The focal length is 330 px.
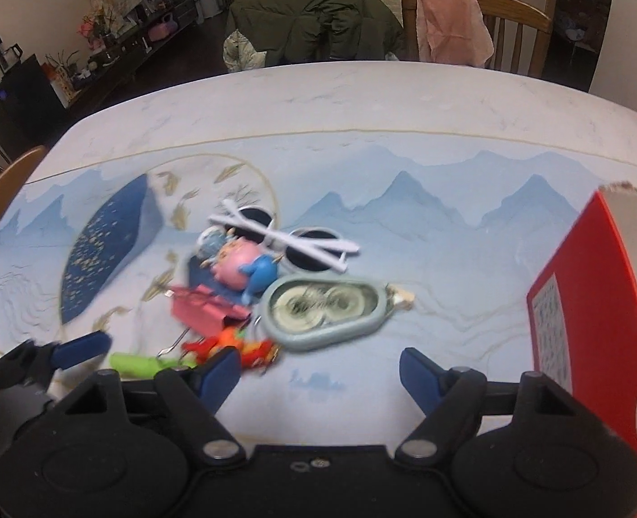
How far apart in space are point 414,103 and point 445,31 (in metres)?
0.66

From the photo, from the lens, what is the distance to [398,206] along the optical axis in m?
0.27

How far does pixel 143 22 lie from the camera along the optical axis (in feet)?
8.34

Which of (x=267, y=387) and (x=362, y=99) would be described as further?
(x=362, y=99)

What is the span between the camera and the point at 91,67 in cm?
206.8

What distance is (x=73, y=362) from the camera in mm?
187

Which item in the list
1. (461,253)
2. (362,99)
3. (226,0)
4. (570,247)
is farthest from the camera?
(226,0)

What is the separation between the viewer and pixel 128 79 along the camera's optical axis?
95.57 inches

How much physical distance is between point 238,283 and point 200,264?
0.06 m

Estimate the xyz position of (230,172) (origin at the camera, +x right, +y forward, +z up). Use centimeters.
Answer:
(-8.7, 31.9, 8.6)

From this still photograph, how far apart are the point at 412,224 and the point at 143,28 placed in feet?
12.27

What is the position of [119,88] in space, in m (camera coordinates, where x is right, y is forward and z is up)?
(-1.811, 2.383, 1.576)

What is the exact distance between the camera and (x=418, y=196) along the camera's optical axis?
0.27 meters

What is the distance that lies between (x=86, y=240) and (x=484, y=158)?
0.42 meters

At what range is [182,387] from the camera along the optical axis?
79 millimetres

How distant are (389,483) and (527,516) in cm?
2.5

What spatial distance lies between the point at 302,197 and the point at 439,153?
0.14 meters

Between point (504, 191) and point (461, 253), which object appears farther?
point (504, 191)

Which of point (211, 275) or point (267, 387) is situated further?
point (211, 275)

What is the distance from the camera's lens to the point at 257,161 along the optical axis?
32.2 centimetres

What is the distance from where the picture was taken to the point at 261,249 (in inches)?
9.18

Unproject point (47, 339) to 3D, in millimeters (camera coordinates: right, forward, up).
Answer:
(-267, 244, -76)

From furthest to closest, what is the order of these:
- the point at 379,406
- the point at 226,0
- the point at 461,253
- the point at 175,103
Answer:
the point at 226,0 → the point at 175,103 → the point at 461,253 → the point at 379,406
